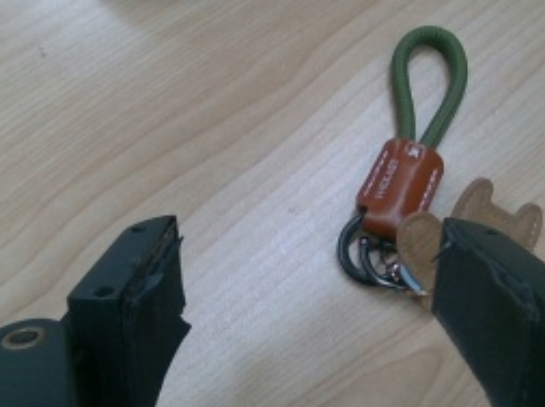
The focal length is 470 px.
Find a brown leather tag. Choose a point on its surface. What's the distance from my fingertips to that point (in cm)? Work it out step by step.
Where the fingertips would meet: at (321, 267), depth: about 11.2 cm
Brown leather tag: at (406, 177), depth: about 17.4 cm
Forward = object depth - fingertip depth = 17.4 - 11.2 = 6.2 cm
Right of the fingertips: about 3.7 cm
Down from the fingertips: about -3.2 cm
Distance = sqrt(forward^2 + right^2 + down^2) = sqrt(6.2^2 + 3.7^2 + (-3.2)^2) = 7.9 cm
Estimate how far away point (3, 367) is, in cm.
6.7
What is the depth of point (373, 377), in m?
0.164
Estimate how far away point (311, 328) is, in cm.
17.0
